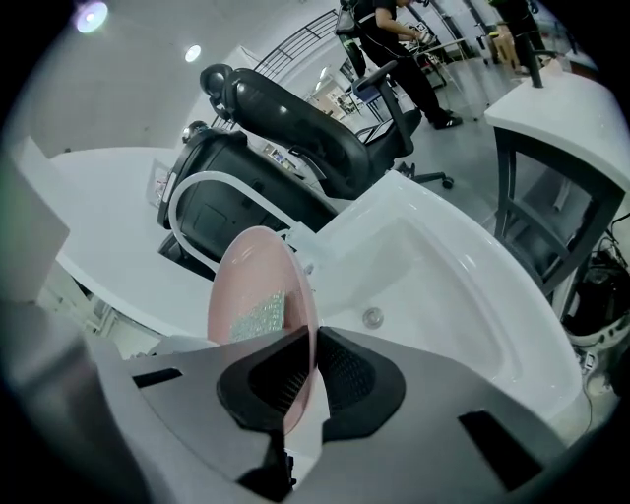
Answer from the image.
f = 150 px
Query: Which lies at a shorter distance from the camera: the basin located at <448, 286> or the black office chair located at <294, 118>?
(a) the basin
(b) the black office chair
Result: (a)
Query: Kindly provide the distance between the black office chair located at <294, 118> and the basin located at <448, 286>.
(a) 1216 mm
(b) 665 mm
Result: (b)
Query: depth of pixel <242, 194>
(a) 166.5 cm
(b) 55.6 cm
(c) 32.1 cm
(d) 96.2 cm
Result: (b)
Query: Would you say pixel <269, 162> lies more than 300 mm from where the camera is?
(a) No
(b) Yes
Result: (b)
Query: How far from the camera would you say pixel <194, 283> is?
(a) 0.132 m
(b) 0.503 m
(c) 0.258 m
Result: (b)
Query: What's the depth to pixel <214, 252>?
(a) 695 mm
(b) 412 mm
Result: (a)
